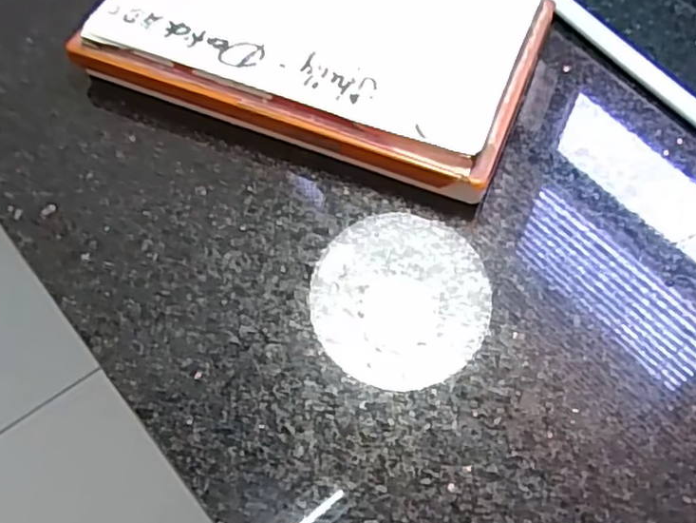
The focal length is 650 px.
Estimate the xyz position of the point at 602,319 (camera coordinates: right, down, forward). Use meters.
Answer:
(0.081, 0.019, 0.202)

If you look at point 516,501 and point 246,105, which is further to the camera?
point 246,105

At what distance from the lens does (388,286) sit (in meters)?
0.210

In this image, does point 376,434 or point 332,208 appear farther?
point 332,208

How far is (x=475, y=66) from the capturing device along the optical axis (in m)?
0.231

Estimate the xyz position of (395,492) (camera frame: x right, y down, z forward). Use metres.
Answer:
(0.013, 0.064, 0.177)

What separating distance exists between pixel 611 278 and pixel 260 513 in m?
0.131

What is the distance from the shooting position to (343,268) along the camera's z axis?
21.3cm

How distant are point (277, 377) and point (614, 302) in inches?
4.31

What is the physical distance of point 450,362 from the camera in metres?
0.196

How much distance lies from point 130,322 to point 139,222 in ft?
0.119

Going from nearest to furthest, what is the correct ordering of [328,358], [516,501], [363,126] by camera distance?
[516,501] → [328,358] → [363,126]

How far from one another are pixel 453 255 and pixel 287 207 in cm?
5.9

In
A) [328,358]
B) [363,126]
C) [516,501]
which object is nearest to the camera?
[516,501]

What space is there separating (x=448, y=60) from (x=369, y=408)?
0.410 feet

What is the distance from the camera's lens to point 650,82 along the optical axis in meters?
0.250

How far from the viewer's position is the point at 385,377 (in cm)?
19.4

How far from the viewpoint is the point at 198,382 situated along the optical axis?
19.4 cm

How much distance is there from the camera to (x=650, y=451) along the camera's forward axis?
18.1cm

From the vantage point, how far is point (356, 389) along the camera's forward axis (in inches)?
7.55

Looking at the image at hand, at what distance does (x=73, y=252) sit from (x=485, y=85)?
14.7cm

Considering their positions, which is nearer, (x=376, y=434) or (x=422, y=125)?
(x=376, y=434)

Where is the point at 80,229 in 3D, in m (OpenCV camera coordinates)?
(-0.087, -0.010, 0.222)
